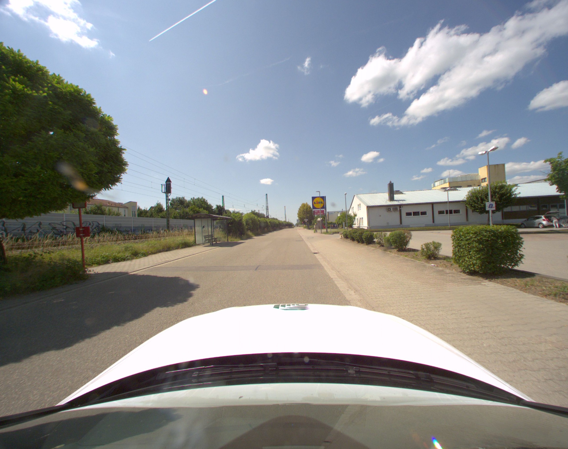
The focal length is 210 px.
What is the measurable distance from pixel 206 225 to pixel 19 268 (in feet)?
38.0

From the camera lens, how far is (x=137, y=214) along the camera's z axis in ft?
214

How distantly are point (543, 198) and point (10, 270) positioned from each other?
53.2 metres

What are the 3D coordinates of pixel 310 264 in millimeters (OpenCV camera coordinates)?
(913, 1638, 8606)

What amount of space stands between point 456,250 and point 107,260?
511 inches

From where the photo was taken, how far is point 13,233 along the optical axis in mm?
20128

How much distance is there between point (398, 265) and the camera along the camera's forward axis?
7.23 m

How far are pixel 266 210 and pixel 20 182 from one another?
7088 cm

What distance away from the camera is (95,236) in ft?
92.8

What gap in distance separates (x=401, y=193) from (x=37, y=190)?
47267mm

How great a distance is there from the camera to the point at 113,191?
7239 millimetres

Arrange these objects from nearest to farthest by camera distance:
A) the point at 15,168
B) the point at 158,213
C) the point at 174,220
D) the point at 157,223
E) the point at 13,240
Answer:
1. the point at 15,168
2. the point at 13,240
3. the point at 157,223
4. the point at 174,220
5. the point at 158,213

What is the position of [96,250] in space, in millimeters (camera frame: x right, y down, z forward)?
(-8651, 1230, 9608)

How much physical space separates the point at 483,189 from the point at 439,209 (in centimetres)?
584

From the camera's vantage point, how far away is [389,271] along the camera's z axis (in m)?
6.53

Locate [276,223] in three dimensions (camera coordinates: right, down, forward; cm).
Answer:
(-419, 8, 7681)

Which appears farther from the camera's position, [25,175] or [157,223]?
[157,223]

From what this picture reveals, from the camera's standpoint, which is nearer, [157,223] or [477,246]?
[477,246]

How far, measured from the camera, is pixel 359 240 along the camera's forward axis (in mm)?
14120

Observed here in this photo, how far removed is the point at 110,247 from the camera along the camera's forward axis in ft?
38.5

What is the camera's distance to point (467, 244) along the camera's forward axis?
17.4 ft

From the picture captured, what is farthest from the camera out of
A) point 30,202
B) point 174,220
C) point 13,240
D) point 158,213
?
point 158,213
